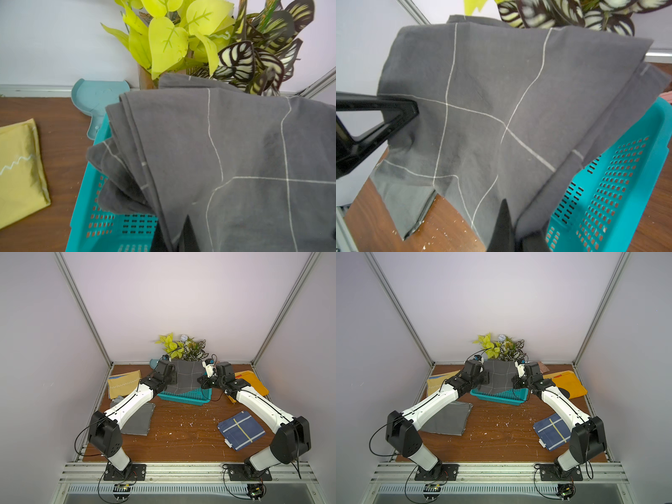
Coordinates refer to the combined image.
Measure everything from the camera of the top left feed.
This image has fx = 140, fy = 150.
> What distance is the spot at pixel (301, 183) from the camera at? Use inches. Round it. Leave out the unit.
5
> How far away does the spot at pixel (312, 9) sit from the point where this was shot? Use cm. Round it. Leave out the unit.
15
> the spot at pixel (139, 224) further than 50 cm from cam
no
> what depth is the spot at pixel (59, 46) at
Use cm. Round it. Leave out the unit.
33
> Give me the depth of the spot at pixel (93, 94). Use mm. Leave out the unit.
398
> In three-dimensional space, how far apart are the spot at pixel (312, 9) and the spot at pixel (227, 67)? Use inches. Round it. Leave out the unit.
4
